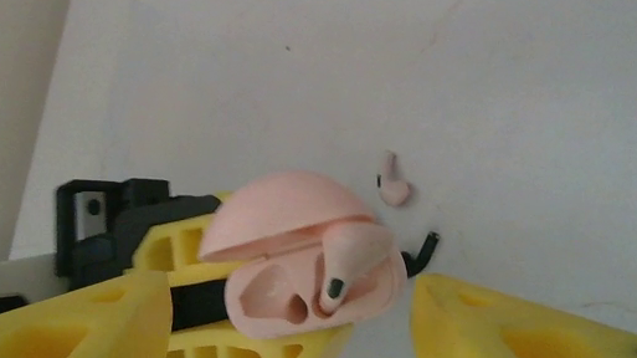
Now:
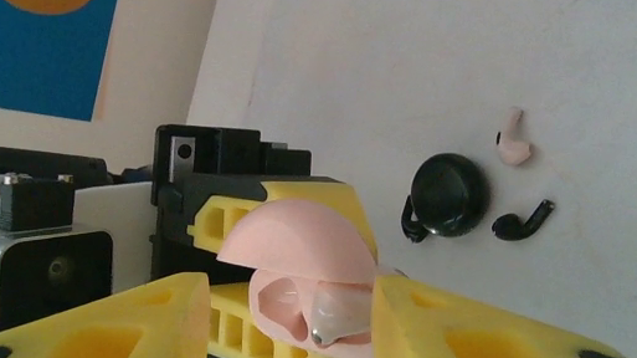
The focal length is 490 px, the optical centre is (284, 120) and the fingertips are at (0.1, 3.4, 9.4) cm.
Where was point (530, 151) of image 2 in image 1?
[409, 189]
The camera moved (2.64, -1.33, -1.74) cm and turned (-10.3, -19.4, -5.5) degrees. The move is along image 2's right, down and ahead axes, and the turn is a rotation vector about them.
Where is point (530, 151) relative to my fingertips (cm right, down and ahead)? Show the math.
Same point in image 1: (409, 189)
Lens distortion: small
Corrected for the turn = (409, 189) rotated by (10.3, 19.4, 5.5) degrees = (604, 126)
Shift in x = 604 - 530 = 74 px
Pixels from centre = 604 - 284 = 320 px
Depth = (focal length * move right - pixels from centre * move ahead) / shift = (490 * 2.64 - 320 * (-1.74)) / 74 = (1293.6 - (-556.8)) / 74 = 1850.4 / 74 = 25.0 cm
Right of the camera ~ 12.7 cm
Down from the camera ~ 1.6 cm
Offset = (right, down, depth) - fingertips = (12.7, 1.6, 25.0) - (0.1, 3.4, 9.4) = (12.6, -1.8, 15.6) cm
Between the fingers? no
